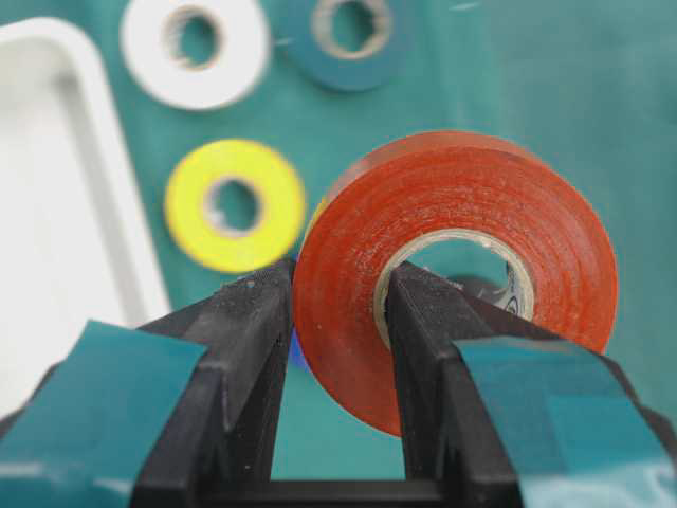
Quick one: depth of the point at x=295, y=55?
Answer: It's 376 millimeters away.
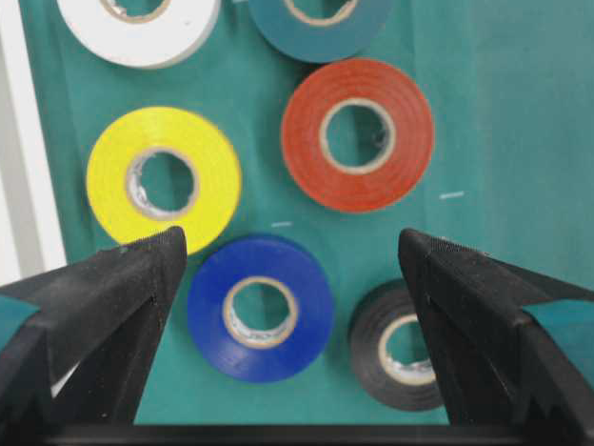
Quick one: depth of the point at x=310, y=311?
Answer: It's 311 millimeters away.
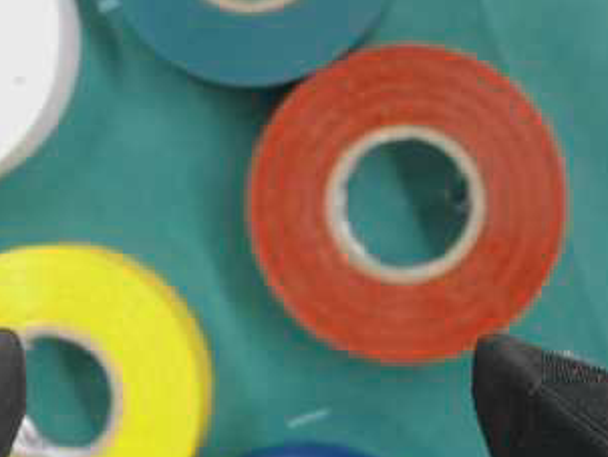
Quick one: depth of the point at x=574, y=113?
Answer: It's 320 millimeters away.
